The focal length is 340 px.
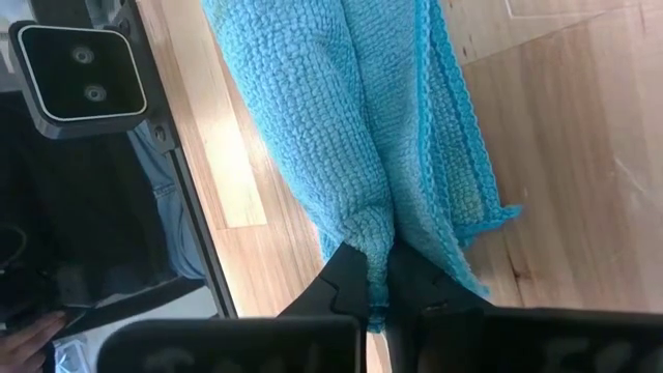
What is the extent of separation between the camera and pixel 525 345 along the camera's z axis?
37 mm

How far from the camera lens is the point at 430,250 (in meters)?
0.09

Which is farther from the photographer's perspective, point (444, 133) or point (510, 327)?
point (444, 133)

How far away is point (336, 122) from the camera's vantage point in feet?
0.32

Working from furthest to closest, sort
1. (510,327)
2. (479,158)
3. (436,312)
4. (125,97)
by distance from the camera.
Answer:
(125,97) → (479,158) → (436,312) → (510,327)

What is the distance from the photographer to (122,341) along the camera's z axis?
0.113 ft

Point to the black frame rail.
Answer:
(186,176)

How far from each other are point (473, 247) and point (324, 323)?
0.251 feet

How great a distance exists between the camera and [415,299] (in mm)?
68

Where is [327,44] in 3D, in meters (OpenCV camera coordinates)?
(-0.002, -0.042, 0.098)

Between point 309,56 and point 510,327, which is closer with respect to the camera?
point 510,327

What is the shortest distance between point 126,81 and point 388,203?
16.1 cm

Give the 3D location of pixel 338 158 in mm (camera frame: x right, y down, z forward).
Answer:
(2, -9, 97)

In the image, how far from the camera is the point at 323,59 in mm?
97

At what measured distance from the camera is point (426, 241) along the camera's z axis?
0.10 meters

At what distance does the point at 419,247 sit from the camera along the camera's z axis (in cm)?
9.7

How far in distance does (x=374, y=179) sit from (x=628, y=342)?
2.68 inches
